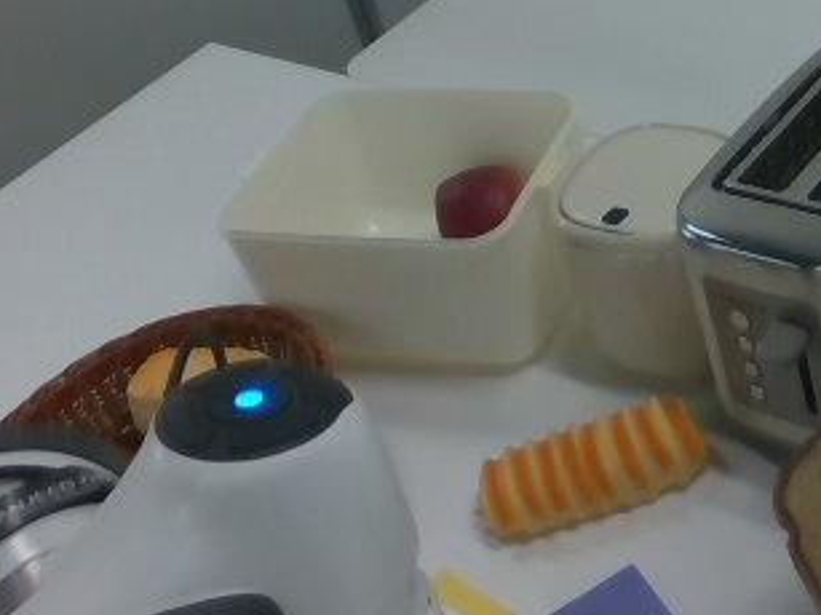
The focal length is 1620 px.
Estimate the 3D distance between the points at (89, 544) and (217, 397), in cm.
6.7
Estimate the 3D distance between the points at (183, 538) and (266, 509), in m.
0.03
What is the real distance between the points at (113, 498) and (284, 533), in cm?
6.4
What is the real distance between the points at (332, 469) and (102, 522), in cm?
8.3
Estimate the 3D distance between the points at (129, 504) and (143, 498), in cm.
0.6
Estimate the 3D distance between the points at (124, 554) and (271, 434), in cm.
6.4
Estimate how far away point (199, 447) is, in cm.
57.7
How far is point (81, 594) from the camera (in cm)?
56.4
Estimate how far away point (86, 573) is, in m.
0.57
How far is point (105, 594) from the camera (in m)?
0.56
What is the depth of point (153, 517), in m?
0.57
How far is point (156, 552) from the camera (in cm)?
57.0
